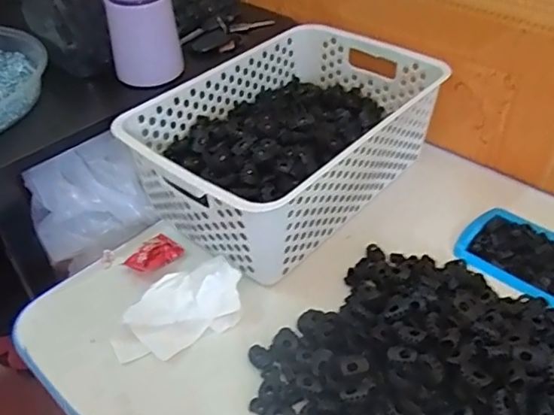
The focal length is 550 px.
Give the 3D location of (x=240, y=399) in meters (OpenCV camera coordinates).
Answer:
(-0.028, 0.149, 0.424)

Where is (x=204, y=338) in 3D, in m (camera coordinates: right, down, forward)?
(-0.062, 0.112, 0.467)

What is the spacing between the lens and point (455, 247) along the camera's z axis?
53.4 centimetres

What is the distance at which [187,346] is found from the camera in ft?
1.521

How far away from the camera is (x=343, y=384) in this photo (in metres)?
0.401

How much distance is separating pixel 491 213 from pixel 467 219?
2.9cm

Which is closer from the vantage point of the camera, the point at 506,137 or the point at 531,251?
the point at 531,251

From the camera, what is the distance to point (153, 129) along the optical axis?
0.563 meters

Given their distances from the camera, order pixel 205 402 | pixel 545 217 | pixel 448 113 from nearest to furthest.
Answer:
pixel 205 402 < pixel 545 217 < pixel 448 113

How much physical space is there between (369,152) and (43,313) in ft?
1.101

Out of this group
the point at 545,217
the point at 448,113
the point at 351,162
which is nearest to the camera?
the point at 351,162

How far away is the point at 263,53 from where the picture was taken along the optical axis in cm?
65.0

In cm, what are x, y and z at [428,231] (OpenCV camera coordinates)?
(15.3, 2.5, 55.2)

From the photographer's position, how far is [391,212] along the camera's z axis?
0.583 m

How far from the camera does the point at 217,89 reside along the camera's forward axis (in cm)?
61.1

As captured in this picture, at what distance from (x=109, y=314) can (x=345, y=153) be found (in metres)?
0.254

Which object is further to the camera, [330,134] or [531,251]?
[330,134]

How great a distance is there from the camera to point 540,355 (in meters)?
0.385

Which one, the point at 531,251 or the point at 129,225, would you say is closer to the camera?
the point at 531,251

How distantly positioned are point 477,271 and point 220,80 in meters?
0.336

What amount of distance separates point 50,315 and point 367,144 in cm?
32.9

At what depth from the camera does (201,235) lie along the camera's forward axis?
0.521 m

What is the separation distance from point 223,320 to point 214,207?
9.9cm
